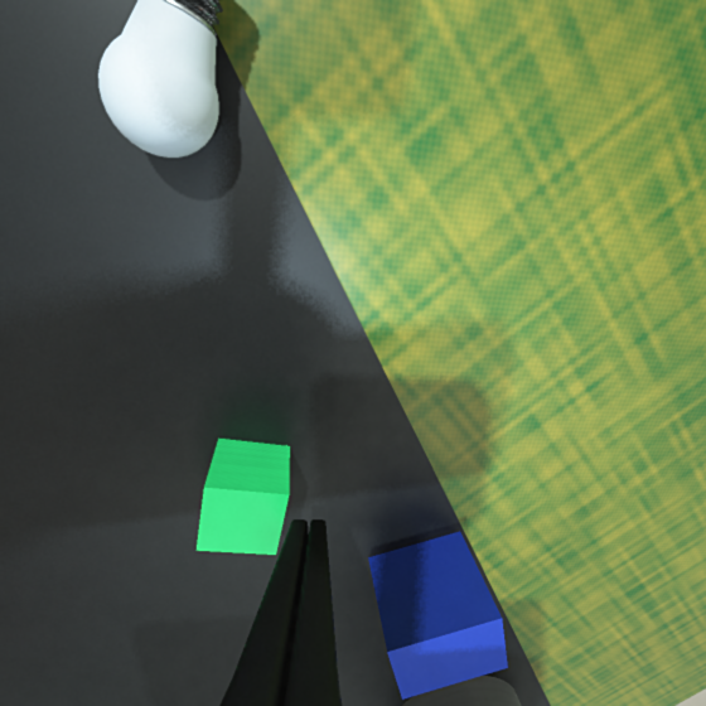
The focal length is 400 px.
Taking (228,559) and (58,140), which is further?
(228,559)

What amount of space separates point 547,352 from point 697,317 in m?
0.054

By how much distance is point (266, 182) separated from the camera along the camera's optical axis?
0.336ft

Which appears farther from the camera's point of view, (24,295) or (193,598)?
(193,598)

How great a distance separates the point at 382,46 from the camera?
0.096 m

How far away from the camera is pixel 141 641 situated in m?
0.159

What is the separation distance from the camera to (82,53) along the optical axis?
0.288 ft

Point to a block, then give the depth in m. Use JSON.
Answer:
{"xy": [436, 615], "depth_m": 0.133}

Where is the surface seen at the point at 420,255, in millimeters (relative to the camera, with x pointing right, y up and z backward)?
(20, 28, -117)

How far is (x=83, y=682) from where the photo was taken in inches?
6.45

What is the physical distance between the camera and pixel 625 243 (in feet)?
0.407

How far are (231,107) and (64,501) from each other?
0.129 m

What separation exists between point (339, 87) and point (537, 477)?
148mm

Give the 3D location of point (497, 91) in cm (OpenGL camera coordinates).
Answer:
(3.7, 6.7, -10.3)

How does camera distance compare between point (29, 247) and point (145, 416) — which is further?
point (145, 416)

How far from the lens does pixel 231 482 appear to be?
0.112 m

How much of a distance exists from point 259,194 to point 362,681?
8.49 inches

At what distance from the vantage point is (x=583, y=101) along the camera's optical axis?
0.107 m

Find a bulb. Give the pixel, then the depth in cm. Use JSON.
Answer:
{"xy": [164, 76], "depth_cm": 7.4}

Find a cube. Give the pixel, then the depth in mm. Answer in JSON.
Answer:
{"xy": [245, 498], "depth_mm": 111}
